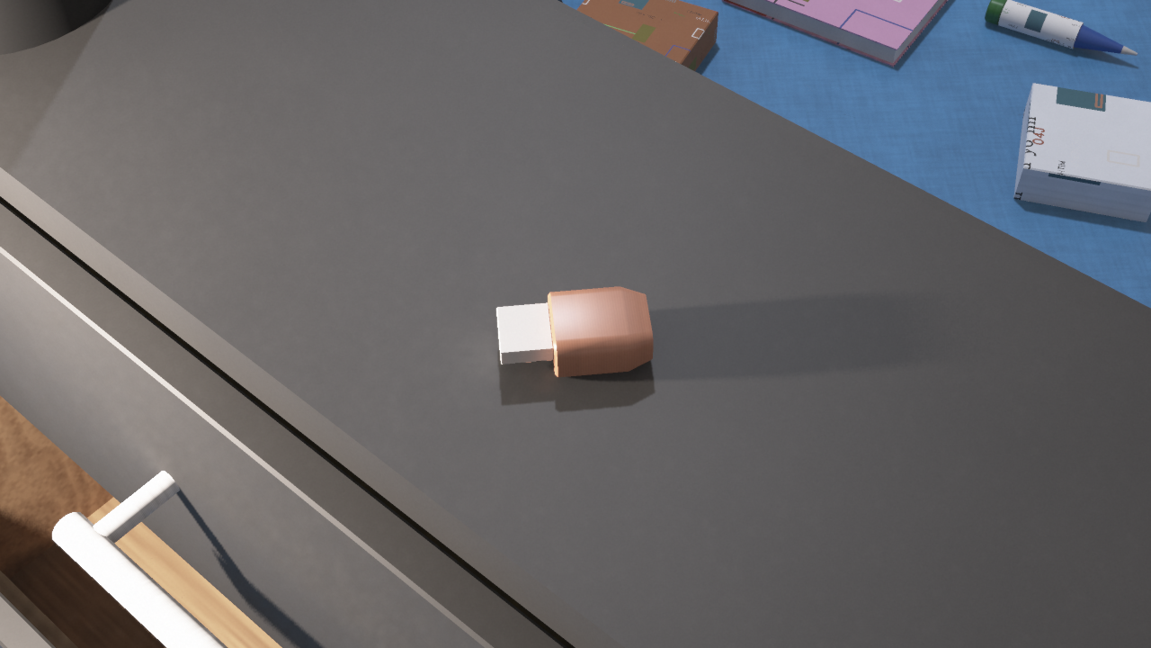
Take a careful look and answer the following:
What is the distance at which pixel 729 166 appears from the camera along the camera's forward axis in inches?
14.79

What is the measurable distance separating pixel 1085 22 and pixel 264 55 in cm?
69.5

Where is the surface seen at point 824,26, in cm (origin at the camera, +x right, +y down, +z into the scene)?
(16.7, -19.9, 91.9)

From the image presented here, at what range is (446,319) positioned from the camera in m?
0.342

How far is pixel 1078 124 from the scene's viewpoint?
0.827 m

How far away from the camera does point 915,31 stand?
0.921 m

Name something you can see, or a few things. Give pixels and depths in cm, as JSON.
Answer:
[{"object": "marker", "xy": [1050, 27], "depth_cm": 90.7}]

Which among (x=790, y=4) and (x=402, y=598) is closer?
(x=402, y=598)

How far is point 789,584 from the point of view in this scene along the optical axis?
292mm

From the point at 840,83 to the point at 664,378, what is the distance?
0.611 metres

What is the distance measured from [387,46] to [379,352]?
11.9cm

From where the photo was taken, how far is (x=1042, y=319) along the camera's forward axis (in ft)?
1.111

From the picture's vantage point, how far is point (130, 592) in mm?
385

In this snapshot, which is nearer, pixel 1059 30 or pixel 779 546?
pixel 779 546

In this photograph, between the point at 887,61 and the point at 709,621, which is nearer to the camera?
the point at 709,621

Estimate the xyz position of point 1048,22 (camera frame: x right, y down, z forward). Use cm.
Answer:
(31.3, -19.9, 90.7)

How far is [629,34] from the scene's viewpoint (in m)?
0.891

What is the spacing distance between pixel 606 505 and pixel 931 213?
0.411 ft
